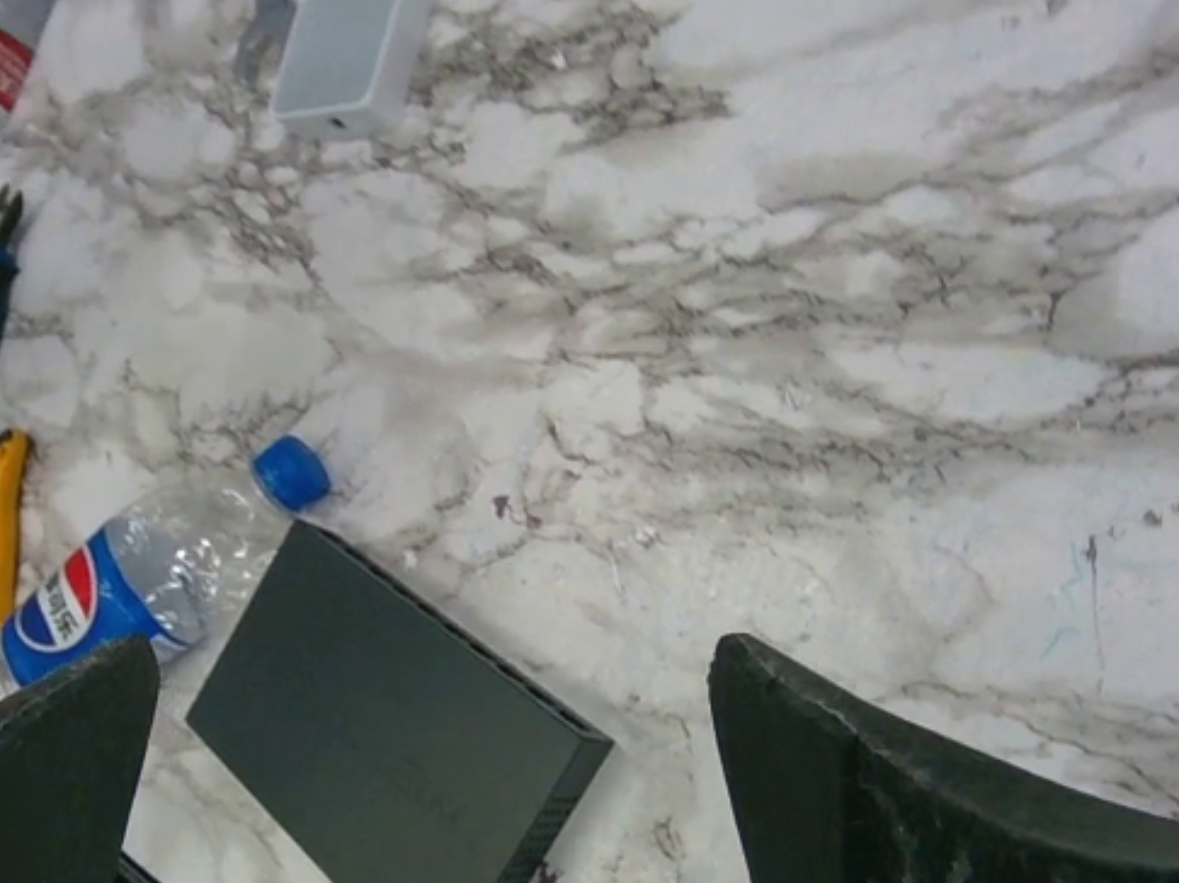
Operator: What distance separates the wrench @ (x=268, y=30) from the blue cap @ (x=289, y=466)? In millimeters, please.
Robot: ~277 millimeters
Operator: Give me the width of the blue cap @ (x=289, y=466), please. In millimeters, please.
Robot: ~26 millimeters
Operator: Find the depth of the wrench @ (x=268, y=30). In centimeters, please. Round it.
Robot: ~52 centimeters
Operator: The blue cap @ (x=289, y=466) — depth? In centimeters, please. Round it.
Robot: ~40 centimeters
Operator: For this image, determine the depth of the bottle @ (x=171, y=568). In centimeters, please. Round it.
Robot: ~42 centimeters
